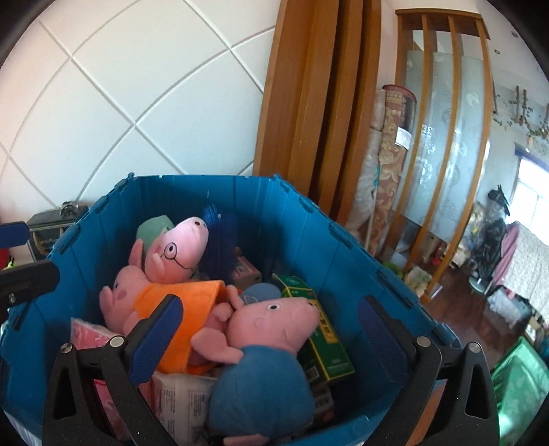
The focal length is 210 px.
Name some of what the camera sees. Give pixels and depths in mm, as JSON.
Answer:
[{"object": "orange dress", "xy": [195, 312], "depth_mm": 203}, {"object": "green box", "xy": [323, 340], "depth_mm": 244}, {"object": "white packet", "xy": [185, 395], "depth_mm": 150}, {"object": "blue plastic crate", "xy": [206, 182], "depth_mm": 530}]

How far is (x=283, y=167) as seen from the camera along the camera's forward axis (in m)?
0.64

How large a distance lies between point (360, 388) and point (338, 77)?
0.73m

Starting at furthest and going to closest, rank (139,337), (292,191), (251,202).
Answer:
(251,202) → (292,191) → (139,337)

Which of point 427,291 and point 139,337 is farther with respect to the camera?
point 427,291

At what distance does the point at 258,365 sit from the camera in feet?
0.55

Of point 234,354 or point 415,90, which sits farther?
point 415,90

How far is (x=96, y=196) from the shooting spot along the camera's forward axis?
0.54 m

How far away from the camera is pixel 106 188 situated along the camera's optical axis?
1.819 feet

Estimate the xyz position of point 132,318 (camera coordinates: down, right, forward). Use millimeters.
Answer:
(96, -157, 189)

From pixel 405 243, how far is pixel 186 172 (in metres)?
1.35

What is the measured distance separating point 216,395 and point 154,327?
0.425 feet

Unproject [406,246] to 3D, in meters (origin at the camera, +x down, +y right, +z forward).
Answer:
(0.087, 0.910, 1.224)

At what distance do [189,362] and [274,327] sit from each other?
3.96 inches

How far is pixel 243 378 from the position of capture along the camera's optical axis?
155mm

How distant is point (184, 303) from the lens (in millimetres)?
208

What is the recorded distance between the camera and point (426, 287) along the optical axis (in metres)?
0.98

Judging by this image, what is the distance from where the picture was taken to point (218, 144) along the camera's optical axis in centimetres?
67.3
